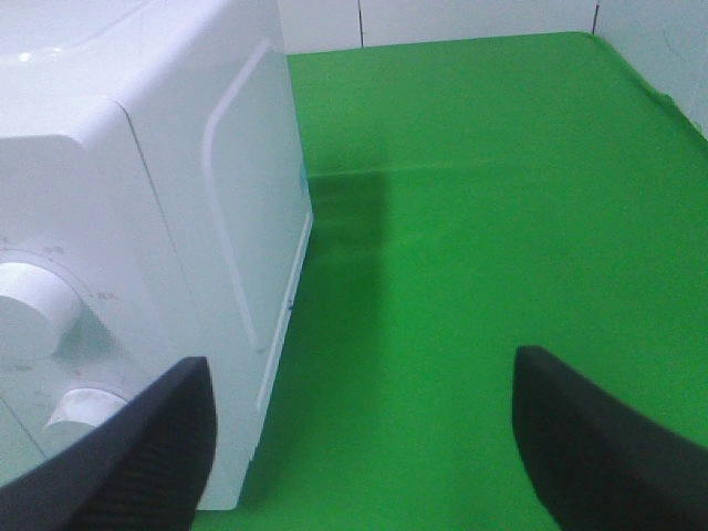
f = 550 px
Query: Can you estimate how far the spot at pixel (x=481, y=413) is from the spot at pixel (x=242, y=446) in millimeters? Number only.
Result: 157
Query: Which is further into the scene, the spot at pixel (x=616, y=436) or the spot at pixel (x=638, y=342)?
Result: spot at pixel (x=638, y=342)
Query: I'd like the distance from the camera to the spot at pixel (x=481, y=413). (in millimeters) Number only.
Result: 370
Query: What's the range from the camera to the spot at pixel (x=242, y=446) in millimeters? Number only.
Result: 325
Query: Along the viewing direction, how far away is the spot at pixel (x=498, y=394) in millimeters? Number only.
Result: 380
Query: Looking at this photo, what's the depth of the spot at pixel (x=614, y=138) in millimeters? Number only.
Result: 631
